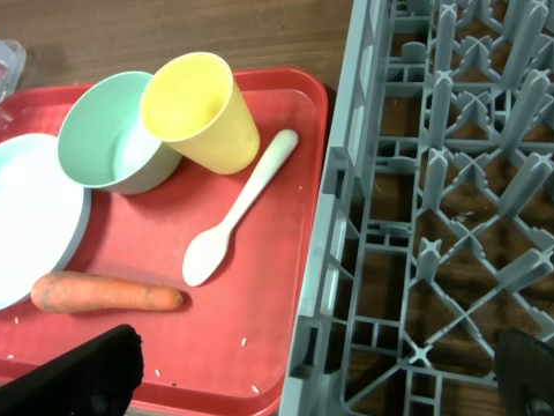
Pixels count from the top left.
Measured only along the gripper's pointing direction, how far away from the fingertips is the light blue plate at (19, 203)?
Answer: I'd say 281 millimetres.
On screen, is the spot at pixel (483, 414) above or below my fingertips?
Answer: In the picture, the spot at pixel (483, 414) is below the fingertips.
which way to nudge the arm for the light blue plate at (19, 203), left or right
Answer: Left, as far as I can tell.
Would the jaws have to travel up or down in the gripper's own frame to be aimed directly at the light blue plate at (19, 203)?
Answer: You'd move down.
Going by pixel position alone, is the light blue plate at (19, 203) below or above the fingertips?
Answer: The light blue plate at (19, 203) appears above the fingertips in the picture.
